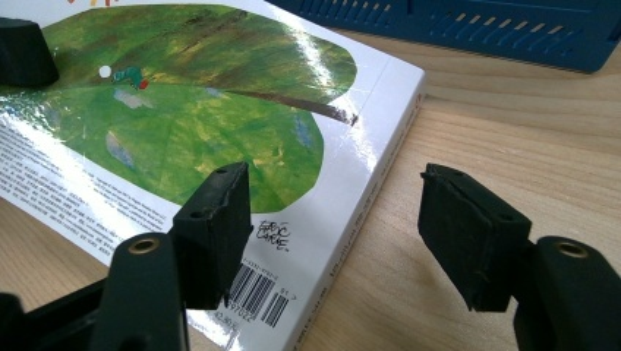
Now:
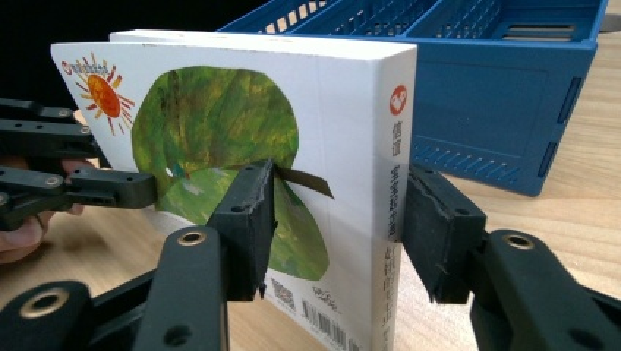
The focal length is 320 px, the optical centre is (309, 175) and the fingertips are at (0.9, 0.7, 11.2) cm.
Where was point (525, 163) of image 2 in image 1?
[593, 19]
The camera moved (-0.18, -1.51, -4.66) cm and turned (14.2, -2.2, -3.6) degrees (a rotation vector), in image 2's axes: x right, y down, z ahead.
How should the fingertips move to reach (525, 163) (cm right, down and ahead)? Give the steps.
In image 1: (593, 19)
Lens distortion: small
With the camera's turn undone = (593, 19) rotated by (-14.2, 2.2, 3.6) degrees = (599, 122)
Parallax in x = 599 − 525 = 74 px
Pixels from centre = 599 − 309 = 290 px
Depth = (focal length × move right − pixels from centre × move ahead) ÷ parallax = (320 × (-0.18) − 290 × (-4.66)) ÷ 74 = (-57.6 − (-1351.4)) ÷ 74 = 1293.8 ÷ 74 = 17.5 cm
Right of the camera = (x − centre x) × depth ÷ focal length = (525 − 309) × 17.5 ÷ 320 = 11.8 cm
Down from the camera = (y − centre y) × depth ÷ focal length = (163 − 175) × 17.5 ÷ 320 = -0.7 cm
Offset = (right, down, depth) − fingertips = (11.8, -0.7, 17.5) − (0.9, 0.7, 11.2) = (10.9, -1.4, 6.3) cm
Between the fingers? no
